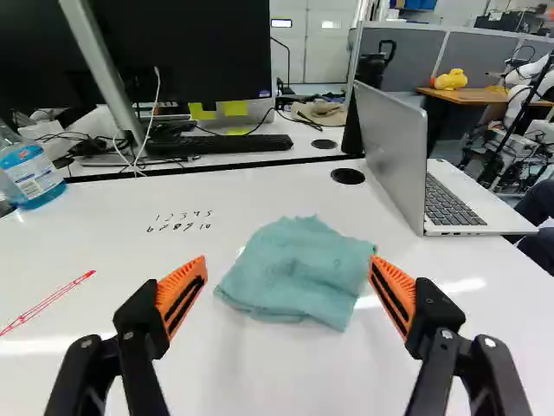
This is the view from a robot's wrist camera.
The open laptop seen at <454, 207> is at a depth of 0.41 metres.
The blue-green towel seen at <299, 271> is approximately 0.17 metres in width.
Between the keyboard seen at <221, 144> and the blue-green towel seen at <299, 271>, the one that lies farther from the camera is the keyboard.
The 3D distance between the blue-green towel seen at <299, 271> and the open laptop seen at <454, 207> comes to 0.37 metres.
